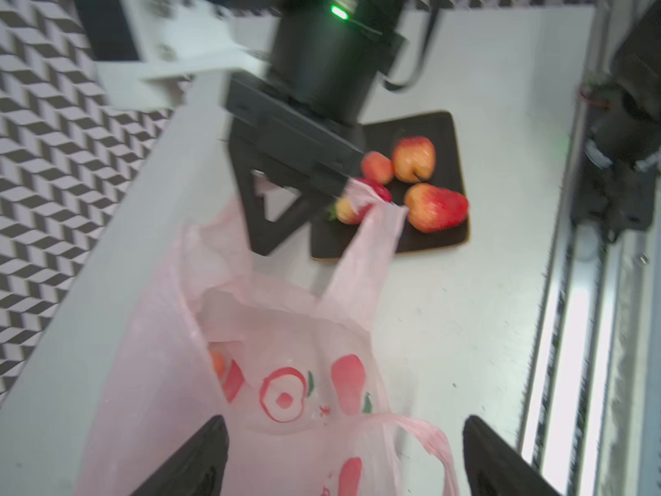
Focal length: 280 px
Question: Depth reading at the dark board at column 445, row 128?
Answer: The dark board at column 445, row 128 sits about 39.9cm away.

Question: camera to the spot at column 459, row 99 distance pls
Answer: 42.3cm.

Question: I'd like the distance from the camera to the spot at column 333, row 164.
Answer: It's about 13.2cm away.

Question: From the camera, how far is the spot at column 557, row 123?
Answer: Maybe 36.5cm.

Question: Find the depth of the spot at column 245, row 101.
Answer: Its depth is about 12.8cm.

